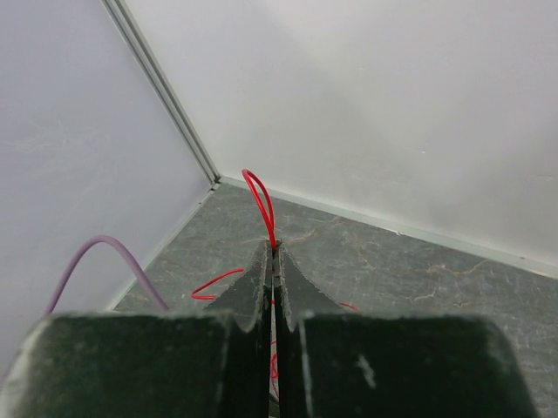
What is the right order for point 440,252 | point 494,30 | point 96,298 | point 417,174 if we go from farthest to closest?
point 96,298 → point 440,252 → point 417,174 → point 494,30

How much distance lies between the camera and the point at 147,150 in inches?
33.70

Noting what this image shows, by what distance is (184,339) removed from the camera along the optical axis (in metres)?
0.04

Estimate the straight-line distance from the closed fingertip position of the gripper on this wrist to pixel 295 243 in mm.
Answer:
629

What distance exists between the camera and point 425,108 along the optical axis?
1.684ft

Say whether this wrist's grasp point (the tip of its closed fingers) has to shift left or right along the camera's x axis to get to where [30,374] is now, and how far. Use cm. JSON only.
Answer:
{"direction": "left", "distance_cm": 2.0}

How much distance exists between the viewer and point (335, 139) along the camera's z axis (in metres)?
0.67

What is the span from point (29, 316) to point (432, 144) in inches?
34.38

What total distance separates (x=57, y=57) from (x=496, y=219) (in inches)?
34.09

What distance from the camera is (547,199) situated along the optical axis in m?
0.51

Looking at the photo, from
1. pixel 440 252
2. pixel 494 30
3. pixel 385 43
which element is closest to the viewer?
pixel 494 30

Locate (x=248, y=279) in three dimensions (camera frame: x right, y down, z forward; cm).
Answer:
(-0.9, 2.1, 10.1)

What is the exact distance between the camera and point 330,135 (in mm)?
666

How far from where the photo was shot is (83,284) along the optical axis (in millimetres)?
806

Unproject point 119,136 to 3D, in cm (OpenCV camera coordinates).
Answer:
(-36.8, -17.0, 78.6)

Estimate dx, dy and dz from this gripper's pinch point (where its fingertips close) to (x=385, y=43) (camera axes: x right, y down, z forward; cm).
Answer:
(15.4, -25.1, 32.5)

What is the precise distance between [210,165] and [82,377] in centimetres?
100.4

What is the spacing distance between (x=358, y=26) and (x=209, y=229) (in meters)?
0.59

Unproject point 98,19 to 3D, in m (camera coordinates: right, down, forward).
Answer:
(-0.365, -0.387, 0.686)

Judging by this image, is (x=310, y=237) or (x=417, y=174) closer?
(x=417, y=174)

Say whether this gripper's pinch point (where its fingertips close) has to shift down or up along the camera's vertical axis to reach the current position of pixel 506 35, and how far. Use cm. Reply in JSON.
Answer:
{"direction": "up", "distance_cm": 22.0}

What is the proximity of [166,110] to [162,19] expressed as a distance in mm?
235

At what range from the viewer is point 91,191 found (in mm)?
766

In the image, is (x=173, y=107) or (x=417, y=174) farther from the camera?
(x=173, y=107)

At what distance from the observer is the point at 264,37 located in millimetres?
579

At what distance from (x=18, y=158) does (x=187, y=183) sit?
41.9 centimetres

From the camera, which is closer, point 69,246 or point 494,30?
point 494,30
